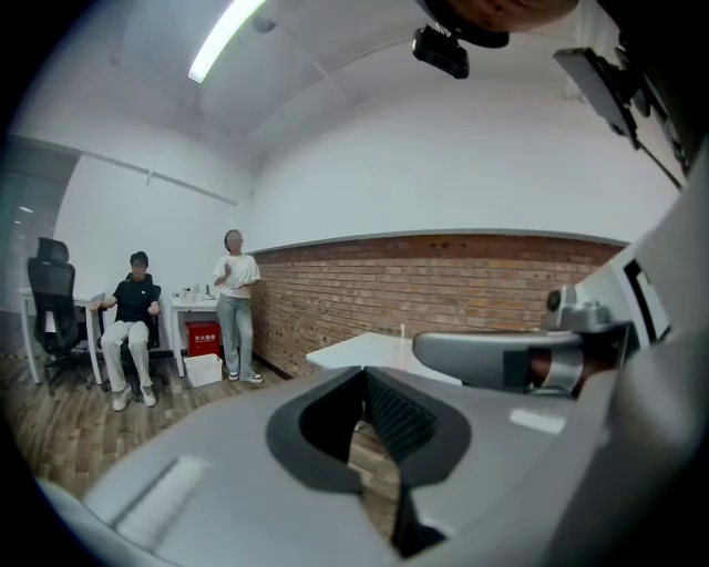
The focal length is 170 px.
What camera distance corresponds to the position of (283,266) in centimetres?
168.1

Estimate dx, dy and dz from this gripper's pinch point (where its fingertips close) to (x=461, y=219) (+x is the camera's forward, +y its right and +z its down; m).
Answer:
(0.667, 0.553, -0.396)

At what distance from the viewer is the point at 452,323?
34.19 inches

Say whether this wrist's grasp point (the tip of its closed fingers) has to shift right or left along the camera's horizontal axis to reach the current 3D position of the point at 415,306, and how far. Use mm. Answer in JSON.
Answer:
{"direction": "right", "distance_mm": 358}

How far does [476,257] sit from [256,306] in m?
2.270

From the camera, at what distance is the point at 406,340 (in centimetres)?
97.9

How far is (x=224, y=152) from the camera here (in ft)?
5.207

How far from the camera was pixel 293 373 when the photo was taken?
148.7 centimetres

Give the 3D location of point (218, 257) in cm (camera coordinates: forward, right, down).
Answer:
(180.4, -179.6, -34.1)

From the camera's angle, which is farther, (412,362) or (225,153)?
(225,153)

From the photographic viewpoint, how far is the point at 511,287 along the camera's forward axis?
0.722m

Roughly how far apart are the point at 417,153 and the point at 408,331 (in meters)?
1.184

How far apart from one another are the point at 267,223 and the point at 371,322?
158.9 centimetres

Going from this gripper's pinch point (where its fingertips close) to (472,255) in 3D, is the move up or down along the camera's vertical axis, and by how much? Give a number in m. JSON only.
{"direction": "up", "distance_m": 0.217}

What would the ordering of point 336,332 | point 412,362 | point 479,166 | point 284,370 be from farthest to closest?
point 284,370 → point 336,332 → point 479,166 → point 412,362

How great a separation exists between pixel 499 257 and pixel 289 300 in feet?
5.581

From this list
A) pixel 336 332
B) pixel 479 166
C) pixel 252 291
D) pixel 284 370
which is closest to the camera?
pixel 479 166

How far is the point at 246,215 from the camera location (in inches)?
80.86

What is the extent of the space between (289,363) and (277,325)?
1.394ft

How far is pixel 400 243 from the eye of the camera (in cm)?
107.6

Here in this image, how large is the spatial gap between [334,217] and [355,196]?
0.222 metres

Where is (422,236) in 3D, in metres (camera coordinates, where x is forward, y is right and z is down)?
(1.004, 0.422, -0.302)

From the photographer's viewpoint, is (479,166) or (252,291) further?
(252,291)

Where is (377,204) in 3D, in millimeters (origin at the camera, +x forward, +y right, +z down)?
(1039, 137, -526)

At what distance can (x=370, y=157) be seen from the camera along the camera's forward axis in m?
1.100

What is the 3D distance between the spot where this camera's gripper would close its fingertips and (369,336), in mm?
971
